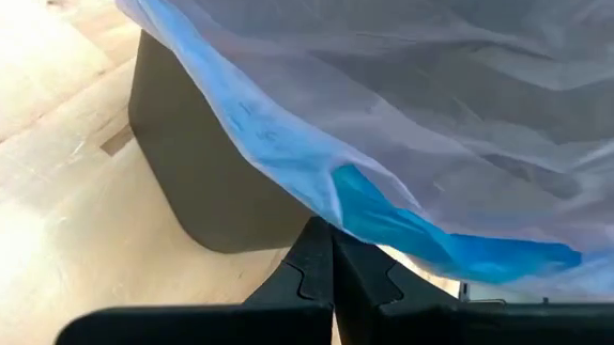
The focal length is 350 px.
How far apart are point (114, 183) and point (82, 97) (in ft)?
0.21

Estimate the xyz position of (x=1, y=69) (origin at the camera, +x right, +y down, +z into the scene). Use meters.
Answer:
(-0.184, -0.062, 0.203)

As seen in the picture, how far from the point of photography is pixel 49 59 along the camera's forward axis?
222 millimetres

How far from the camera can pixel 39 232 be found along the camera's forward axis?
18.5 cm

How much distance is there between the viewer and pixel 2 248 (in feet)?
0.57

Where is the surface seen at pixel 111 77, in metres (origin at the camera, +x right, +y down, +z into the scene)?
(-0.140, -0.068, 0.244)

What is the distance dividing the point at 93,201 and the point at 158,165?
0.145ft

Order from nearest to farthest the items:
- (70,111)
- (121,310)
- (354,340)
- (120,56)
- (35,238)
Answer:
(121,310)
(354,340)
(35,238)
(70,111)
(120,56)

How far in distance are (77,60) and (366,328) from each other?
261 millimetres

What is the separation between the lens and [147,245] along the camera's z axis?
8.60 inches

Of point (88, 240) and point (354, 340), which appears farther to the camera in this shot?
point (88, 240)

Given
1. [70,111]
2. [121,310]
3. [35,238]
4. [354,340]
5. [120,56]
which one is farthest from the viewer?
[120,56]

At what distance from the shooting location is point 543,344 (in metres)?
0.04

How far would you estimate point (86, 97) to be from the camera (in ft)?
0.75

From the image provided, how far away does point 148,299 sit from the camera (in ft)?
0.68

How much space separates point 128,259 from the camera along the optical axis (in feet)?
0.68

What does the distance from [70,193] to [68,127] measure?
44mm

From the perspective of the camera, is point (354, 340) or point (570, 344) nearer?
point (570, 344)

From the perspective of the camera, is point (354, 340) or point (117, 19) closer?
point (354, 340)

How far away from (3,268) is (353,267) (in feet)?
0.63

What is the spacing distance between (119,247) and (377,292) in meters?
0.20

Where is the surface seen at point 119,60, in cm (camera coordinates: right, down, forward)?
(-13.9, -8.3, 25.2)

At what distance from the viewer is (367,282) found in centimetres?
6.6
